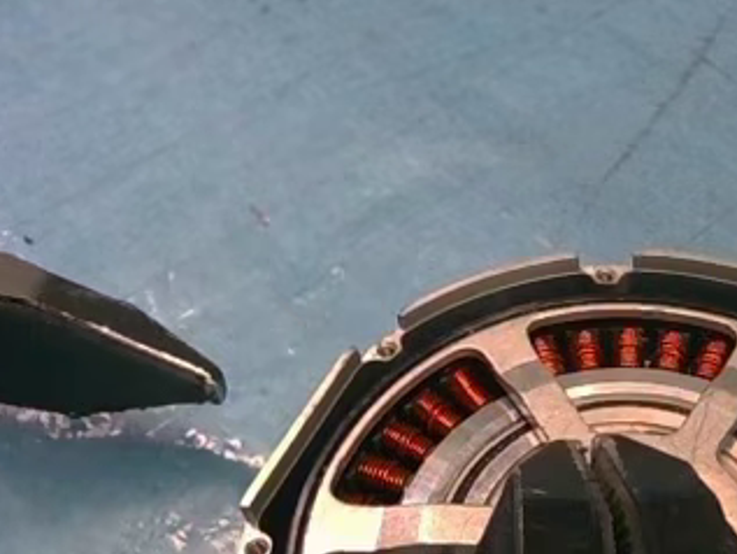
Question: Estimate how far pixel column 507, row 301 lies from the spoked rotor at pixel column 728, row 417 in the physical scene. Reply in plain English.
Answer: 0.034 meters or so.

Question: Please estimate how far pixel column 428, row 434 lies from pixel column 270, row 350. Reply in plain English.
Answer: Somewhere around 0.066 meters.

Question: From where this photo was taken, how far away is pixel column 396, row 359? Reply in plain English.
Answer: Approximately 0.124 meters.

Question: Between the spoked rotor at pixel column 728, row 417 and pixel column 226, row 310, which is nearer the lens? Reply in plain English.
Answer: The spoked rotor at pixel column 728, row 417 is the nearer one.

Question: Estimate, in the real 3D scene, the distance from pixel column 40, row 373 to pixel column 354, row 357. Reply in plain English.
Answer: approx 0.061 meters

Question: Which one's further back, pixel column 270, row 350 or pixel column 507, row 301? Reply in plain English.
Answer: Pixel column 270, row 350, it's more distant.

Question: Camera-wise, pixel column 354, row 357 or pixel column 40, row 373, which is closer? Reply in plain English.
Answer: Pixel column 354, row 357 is nearer.

